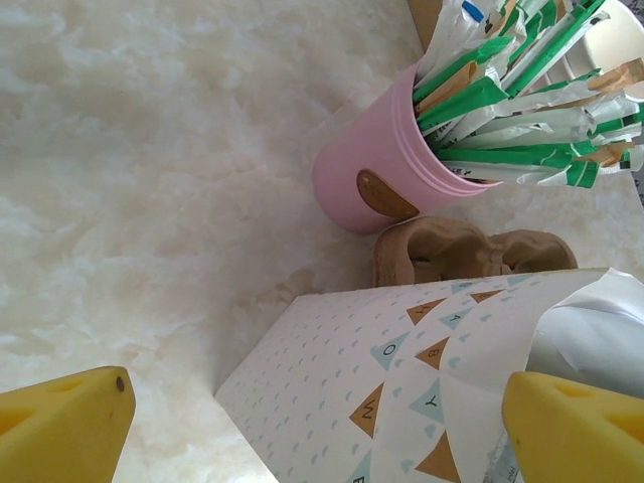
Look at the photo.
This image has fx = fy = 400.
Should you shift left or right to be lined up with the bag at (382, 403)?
right
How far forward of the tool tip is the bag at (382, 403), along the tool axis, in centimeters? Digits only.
3.9
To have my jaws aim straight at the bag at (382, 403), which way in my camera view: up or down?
down
